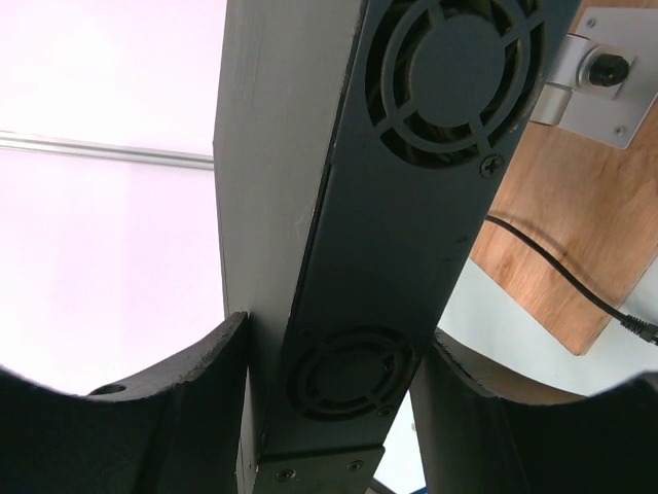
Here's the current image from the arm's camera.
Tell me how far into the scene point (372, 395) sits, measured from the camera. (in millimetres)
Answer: 112 mm
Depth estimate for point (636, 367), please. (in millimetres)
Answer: 313 mm
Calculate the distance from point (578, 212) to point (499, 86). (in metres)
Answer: 0.333 m
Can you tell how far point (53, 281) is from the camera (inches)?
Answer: 34.1 in
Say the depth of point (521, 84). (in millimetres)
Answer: 75 mm
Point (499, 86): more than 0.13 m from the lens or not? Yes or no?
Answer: no
